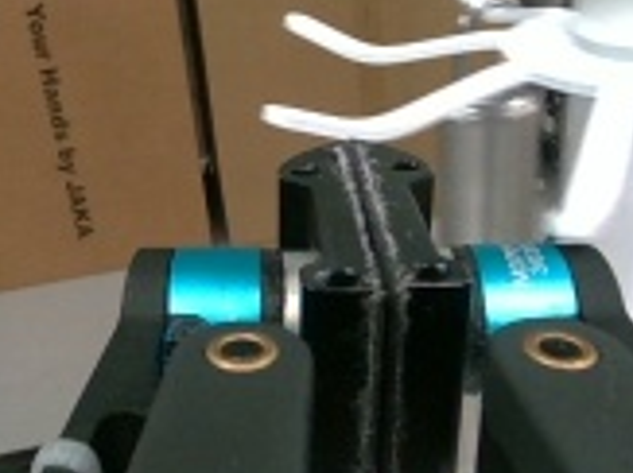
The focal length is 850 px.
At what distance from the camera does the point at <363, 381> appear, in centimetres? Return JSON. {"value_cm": 9}
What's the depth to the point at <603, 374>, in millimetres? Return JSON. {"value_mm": 70}
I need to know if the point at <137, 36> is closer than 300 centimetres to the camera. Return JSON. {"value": true}
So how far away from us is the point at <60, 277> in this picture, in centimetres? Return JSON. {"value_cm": 202}
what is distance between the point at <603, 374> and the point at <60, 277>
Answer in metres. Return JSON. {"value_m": 2.06}
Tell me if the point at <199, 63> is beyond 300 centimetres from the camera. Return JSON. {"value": false}
